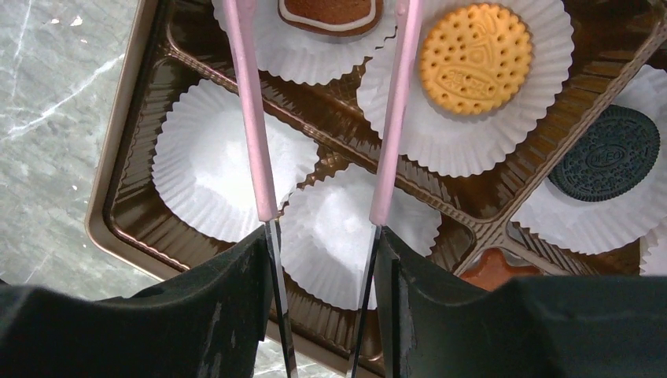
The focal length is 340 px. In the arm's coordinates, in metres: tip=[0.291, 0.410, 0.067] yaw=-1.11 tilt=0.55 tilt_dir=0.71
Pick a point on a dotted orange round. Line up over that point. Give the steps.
Dotted orange round: pixel (478, 46)
Going straight down, the gripper lands at: (342, 193)
Offset right in the image ≈ 0.062 m
Offset up in the image ≈ 0.075 m
Image right, in the arm's axes = (cos(yaw), sin(yaw)) = (cos(-1.11), sin(-1.11)) = (0.445, -0.896)
Image up, in the arm's axes = (-sin(yaw), cos(yaw)) = (0.896, 0.445)
Move = offset right * image right + offset up * image up = 0.062 * (0.445, -0.896) + 0.075 * (0.896, 0.445) = (0.095, -0.022) m
New position = tip + move = (0.291, 0.410) + (0.095, -0.022) = (0.386, 0.388) m
Distance to move = sqrt(0.095^2 + (-0.022)^2) = 0.098 m
Lined up before the move (within 0.02 m)? 0.098 >= 0.02, so no
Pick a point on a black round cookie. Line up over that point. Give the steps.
Black round cookie: pixel (607, 163)
Going straight down, the gripper lands at: (342, 193)
Offset right in the image ≈ 0.129 m
Offset up in the image ≈ 0.024 m
Image right, in the arm's axes = (cos(yaw), sin(yaw)) = (cos(-1.11), sin(-1.11)) = (0.445, -0.896)
Image up, in the arm's axes = (-sin(yaw), cos(yaw)) = (0.896, 0.445)
Move = offset right * image right + offset up * image up = 0.129 * (0.445, -0.896) + 0.024 * (0.896, 0.445) = (0.079, -0.105) m
New position = tip + move = (0.291, 0.410) + (0.079, -0.105) = (0.370, 0.305) m
Distance to move = sqrt(0.079^2 + (-0.105)^2) = 0.131 m
Lined up before the move (within 0.02 m)? 0.131 >= 0.02, so no
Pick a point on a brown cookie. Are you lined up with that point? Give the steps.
Brown cookie: pixel (332, 17)
Going straight down, the gripper lands at: (342, 193)
Offset right in the image ≈ -0.003 m
Offset up in the image ≈ 0.089 m
Image right, in the arm's axes = (cos(yaw), sin(yaw)) = (cos(-1.11), sin(-1.11)) = (0.445, -0.896)
Image up, in the arm's axes = (-sin(yaw), cos(yaw)) = (0.896, 0.445)
Move = offset right * image right + offset up * image up = -0.003 * (0.445, -0.896) + 0.089 * (0.896, 0.445) = (0.078, 0.042) m
New position = tip + move = (0.291, 0.410) + (0.078, 0.042) = (0.369, 0.452) m
Distance to move = sqrt(0.078^2 + 0.042^2) = 0.089 m
Lined up (within 0.02 m)? 0.089 >= 0.02, so no
